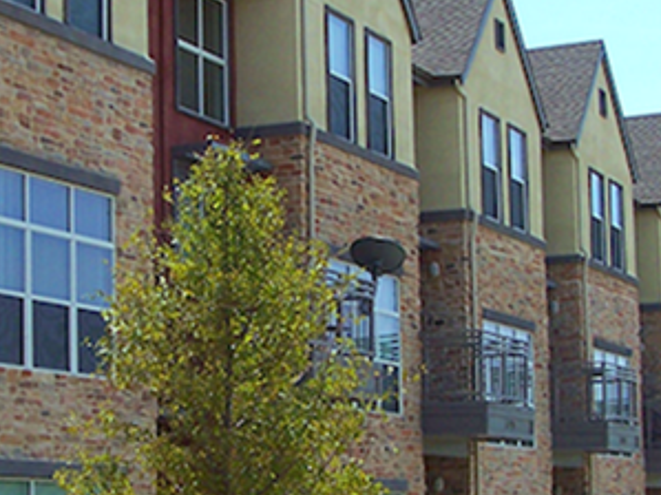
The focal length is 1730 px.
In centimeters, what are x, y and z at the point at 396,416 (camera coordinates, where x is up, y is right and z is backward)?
(-276, 108, -2818)

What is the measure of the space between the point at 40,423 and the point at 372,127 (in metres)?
10.6

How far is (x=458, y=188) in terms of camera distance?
32.0m

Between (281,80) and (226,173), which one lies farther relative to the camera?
(281,80)

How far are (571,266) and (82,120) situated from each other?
18.3 m

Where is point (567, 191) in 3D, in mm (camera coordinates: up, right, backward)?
(1225, 5165, -37911)

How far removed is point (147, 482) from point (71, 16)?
19.1ft

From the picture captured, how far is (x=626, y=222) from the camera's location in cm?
4107

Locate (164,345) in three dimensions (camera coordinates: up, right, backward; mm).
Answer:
(-861, -1449, -15119)

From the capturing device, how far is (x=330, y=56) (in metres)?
27.8

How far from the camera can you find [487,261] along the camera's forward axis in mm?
32771

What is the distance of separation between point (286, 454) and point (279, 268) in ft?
5.31

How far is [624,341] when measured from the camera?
3987cm

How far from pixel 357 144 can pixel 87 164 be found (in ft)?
24.5

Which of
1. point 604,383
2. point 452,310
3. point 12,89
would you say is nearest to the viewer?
point 12,89

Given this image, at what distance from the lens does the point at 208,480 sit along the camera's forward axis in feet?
48.6

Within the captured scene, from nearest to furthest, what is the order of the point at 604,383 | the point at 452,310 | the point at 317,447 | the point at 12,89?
the point at 317,447
the point at 12,89
the point at 452,310
the point at 604,383

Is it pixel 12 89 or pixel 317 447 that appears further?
pixel 12 89

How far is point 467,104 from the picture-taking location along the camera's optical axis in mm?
32826

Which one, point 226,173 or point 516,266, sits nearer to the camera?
point 226,173

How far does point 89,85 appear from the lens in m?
21.6

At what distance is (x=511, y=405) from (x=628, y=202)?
12.4m

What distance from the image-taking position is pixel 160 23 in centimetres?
2493
